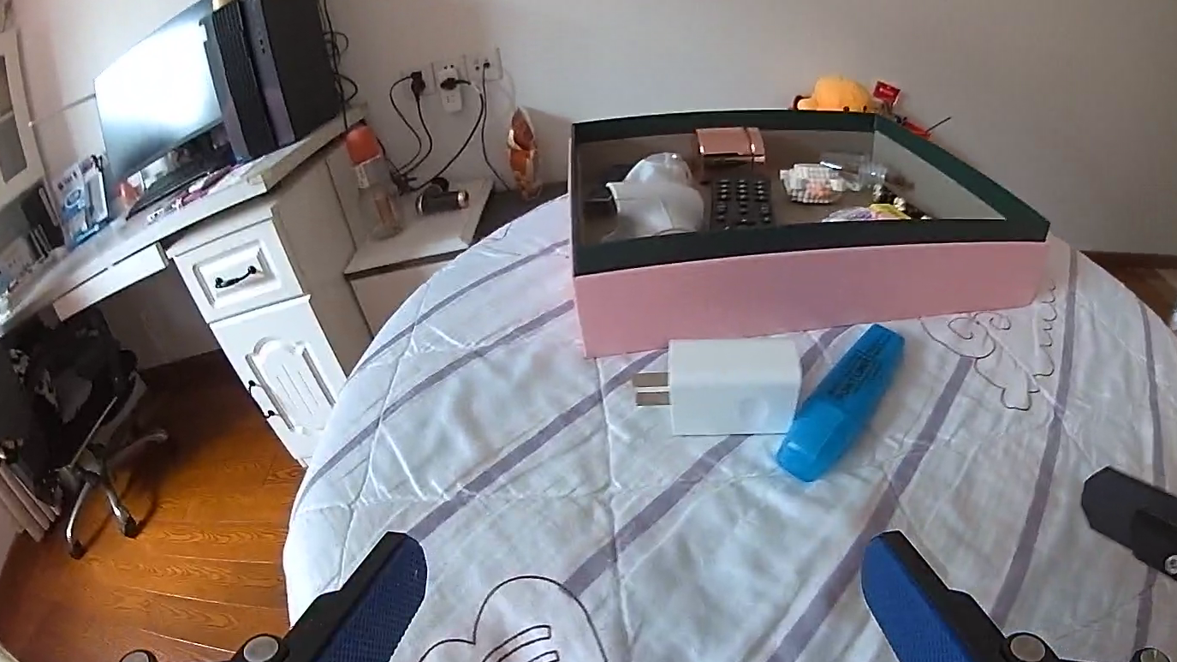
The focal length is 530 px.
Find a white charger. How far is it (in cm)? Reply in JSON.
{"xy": [731, 388], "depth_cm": 19.0}
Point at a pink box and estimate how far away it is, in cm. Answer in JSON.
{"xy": [806, 296], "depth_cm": 24.7}
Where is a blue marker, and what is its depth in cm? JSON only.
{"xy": [841, 401], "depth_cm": 20.1}
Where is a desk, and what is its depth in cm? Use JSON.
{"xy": [224, 223], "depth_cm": 70.3}
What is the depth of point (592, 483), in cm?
19.6
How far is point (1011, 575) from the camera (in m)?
0.145
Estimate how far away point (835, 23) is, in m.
1.066
